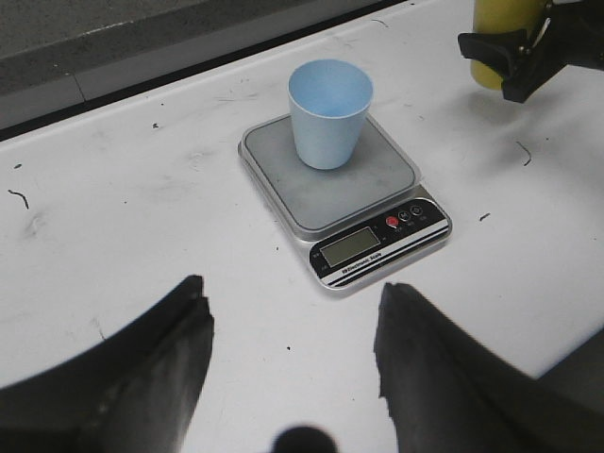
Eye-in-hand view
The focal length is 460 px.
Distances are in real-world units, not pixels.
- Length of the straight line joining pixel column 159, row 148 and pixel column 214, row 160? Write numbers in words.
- Six centimetres
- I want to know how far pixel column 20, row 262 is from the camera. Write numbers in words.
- Forty-three centimetres
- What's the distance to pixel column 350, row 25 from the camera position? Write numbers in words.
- Sixty-six centimetres
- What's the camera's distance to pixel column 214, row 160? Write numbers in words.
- Fifty-one centimetres
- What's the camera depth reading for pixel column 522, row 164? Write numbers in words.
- Fifty-one centimetres
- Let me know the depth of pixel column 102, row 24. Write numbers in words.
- Forty-eight centimetres
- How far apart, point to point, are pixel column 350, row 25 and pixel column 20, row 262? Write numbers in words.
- Fifty centimetres
